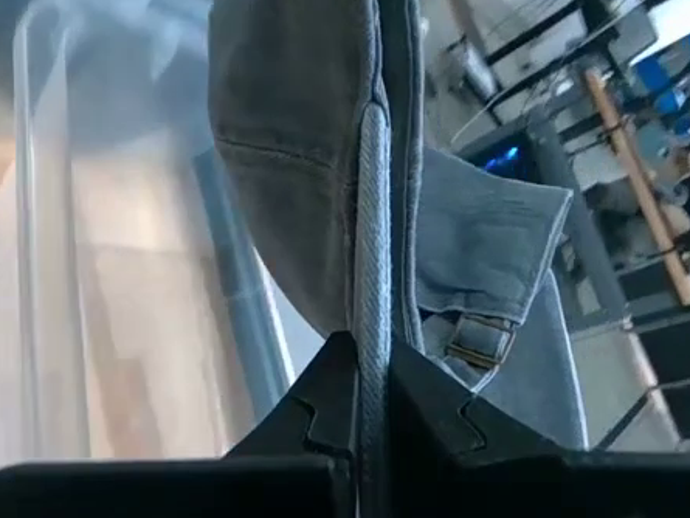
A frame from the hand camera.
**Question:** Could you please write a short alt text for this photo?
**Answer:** A robot gripper's dark jaws hold a grey fabric cap beside a clear plastic container, with a cluttered room behind.

**Question:** What's the z-distance of the grey cap seen at <371, 296> from the camera? Report lengths in meters. Answer in a sentence.
**Answer:** The photo places the grey cap seen at <371, 296> at a depth of 0.09 m.

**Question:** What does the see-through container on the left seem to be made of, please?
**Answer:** Clear plastic

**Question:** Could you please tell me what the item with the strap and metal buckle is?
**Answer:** It appears to be a cap with an adjustable strap at the back.

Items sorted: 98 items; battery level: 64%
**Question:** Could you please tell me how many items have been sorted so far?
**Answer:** So far, 98 items have been sorted.

